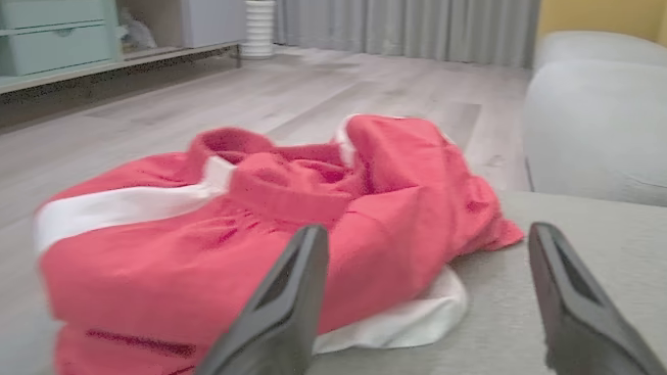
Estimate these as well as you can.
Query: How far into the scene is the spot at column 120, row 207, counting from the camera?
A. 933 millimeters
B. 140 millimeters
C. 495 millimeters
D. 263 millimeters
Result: D
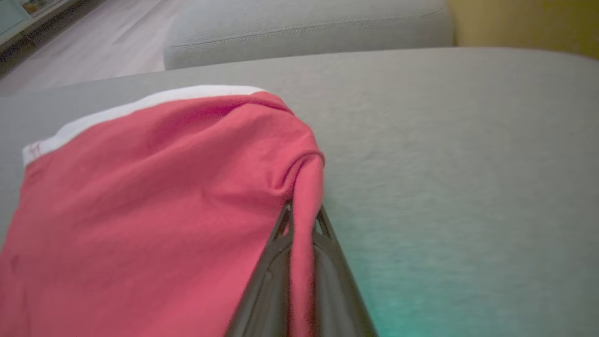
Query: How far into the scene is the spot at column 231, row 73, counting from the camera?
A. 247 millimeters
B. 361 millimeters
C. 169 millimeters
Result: A
